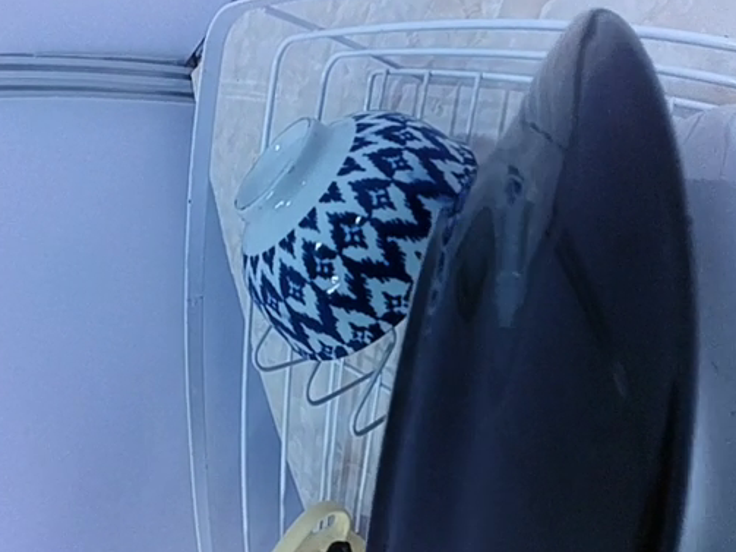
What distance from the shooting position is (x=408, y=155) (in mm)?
180

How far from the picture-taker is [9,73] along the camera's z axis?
15.24 inches

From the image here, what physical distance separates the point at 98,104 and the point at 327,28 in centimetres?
27.6

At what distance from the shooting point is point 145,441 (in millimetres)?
390

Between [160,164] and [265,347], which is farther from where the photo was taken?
[160,164]

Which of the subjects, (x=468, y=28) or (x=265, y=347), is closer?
(x=468, y=28)

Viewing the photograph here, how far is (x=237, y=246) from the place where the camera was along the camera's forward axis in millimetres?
442

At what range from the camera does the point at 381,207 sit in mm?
172

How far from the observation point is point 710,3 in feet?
0.529

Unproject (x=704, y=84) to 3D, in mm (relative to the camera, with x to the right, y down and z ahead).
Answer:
(135, -81, 170)

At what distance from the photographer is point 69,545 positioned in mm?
318

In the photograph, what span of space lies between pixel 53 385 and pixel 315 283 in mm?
308

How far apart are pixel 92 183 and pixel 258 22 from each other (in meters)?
0.209

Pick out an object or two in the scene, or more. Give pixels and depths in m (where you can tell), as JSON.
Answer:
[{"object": "small bowl", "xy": [350, 237], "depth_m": 0.172}, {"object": "dark glossy plate", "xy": [547, 391]}]

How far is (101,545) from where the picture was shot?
0.335 meters

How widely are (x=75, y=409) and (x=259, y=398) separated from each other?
162 mm

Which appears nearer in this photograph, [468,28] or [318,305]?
[318,305]

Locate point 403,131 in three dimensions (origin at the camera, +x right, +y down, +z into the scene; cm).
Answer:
(1.3, -5.4, 18.8)
